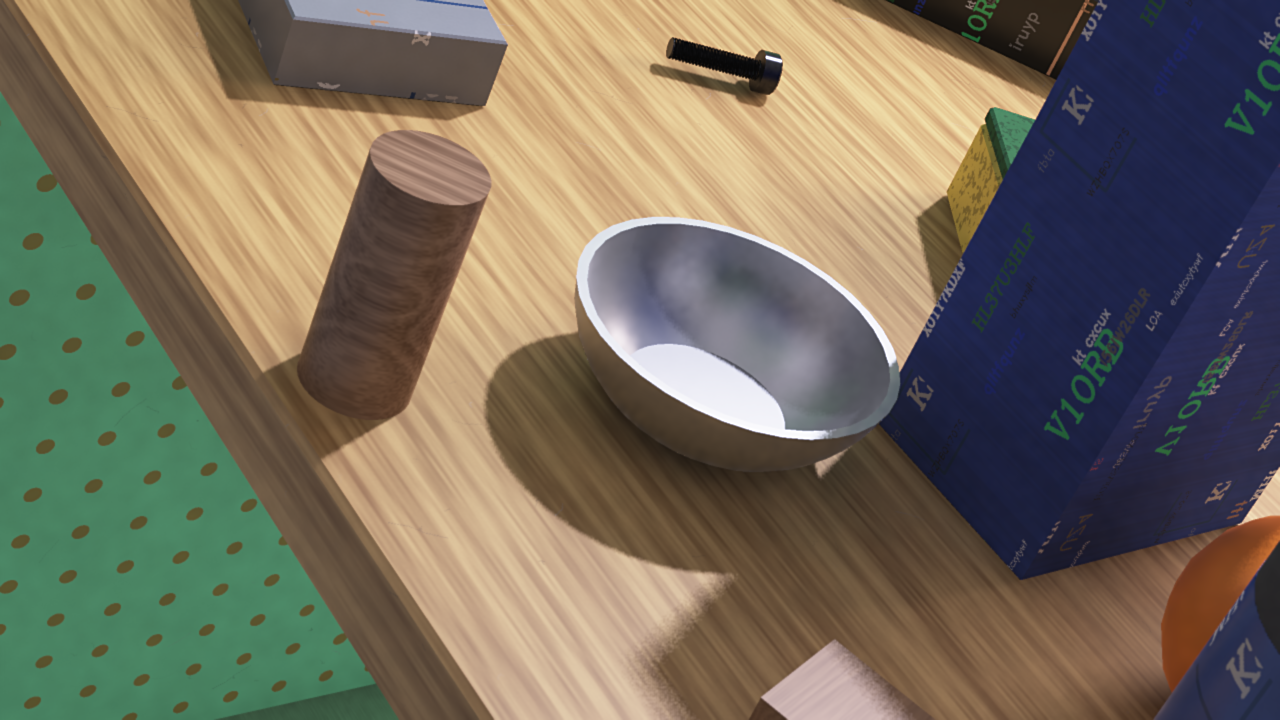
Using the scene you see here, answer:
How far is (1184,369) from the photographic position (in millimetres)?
587

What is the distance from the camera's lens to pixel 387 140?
54.9 centimetres

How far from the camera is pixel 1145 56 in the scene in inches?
22.31

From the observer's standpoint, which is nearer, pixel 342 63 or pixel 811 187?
pixel 342 63

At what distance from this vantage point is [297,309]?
0.601 metres

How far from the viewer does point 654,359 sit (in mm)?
635

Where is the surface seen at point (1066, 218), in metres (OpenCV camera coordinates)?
(0.113, -0.038, 0.592)

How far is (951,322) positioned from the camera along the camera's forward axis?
0.628 m

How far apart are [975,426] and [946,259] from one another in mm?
134

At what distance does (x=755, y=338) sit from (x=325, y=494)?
0.505 ft

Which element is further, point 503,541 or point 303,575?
point 303,575

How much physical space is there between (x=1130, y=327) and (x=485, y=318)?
17.8 centimetres

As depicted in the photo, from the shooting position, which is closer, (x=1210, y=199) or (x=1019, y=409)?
(x=1210, y=199)

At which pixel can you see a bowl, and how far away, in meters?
(730,345), 0.649 meters

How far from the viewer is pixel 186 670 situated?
1533 mm

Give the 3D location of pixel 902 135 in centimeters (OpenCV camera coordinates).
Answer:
(9.6, -8.2, 81.0)

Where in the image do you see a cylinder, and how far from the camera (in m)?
[392, 273], 0.547 m

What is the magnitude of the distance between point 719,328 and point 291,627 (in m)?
0.975

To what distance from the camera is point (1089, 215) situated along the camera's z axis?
0.586 m
